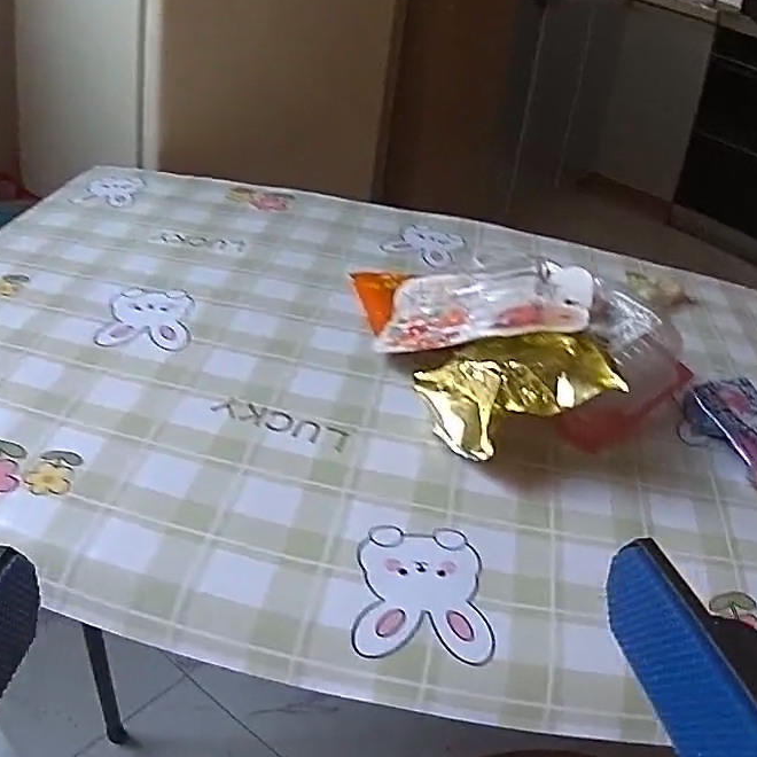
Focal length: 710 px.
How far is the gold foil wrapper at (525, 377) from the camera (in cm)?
48.8
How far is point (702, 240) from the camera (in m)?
2.224
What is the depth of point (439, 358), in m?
0.551
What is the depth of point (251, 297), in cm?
61.2
